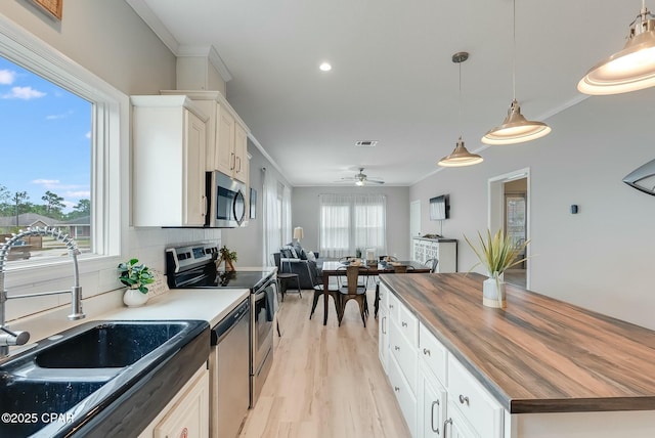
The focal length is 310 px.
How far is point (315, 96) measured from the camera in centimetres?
314

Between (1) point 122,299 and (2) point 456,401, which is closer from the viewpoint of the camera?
(2) point 456,401

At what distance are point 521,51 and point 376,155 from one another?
3.42m

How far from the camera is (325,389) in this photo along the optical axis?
2574 millimetres

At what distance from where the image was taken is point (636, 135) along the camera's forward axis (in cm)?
266

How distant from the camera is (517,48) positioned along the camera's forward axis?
7.50 ft

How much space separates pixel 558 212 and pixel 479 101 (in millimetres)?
1531

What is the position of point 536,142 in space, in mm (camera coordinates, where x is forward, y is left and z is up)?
(3826, -2584, 941)

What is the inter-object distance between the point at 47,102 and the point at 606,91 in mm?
2371

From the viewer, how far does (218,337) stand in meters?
1.54

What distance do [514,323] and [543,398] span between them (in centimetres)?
69

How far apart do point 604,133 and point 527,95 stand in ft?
2.51

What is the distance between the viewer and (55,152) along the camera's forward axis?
1438 mm

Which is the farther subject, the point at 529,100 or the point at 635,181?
the point at 529,100

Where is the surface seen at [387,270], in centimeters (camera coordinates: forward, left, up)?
(433, -84, -72)

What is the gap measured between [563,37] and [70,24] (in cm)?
291

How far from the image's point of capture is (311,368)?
9.59ft

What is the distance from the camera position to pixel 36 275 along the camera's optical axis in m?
1.21

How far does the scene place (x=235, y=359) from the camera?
1.83m

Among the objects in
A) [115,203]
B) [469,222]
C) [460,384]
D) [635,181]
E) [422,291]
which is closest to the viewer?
[460,384]

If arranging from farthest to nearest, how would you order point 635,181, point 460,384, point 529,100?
point 529,100, point 635,181, point 460,384

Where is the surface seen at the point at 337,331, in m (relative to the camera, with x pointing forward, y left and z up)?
(3.95, -0.12, -1.43)

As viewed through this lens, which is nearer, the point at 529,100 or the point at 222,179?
the point at 222,179
